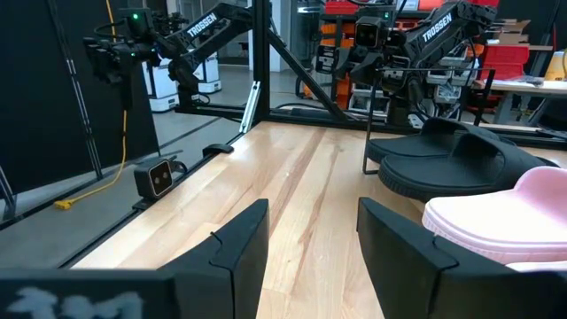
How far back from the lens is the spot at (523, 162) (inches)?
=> Approx. 12.6 inches.
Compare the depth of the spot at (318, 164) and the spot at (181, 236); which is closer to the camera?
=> The spot at (181, 236).
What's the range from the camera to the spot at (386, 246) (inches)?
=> Approx. 3.2 inches.
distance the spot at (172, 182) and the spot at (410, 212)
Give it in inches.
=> Approx. 14.5 inches.
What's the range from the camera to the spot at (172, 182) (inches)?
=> Approx. 18.0 inches.
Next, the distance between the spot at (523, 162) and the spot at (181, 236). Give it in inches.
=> Approx. 16.1 inches.
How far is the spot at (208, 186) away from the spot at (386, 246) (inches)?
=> Approx. 16.3 inches.
